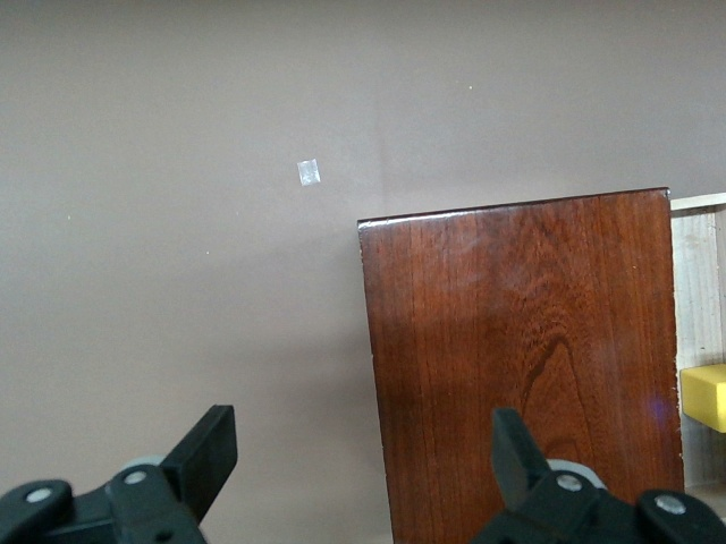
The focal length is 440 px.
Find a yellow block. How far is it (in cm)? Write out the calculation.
Pixel: (701, 382)
Endpoints: (703, 366), (703, 423)
Apparent size = 423 - 366 = 57 px
True size ≈ 5.6 cm
Depth = focal length · true size / apparent size = 440 · 5.6 / 57 = 43.2 cm
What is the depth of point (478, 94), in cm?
54.6
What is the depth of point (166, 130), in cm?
54.6
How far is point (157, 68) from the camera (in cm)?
54.0
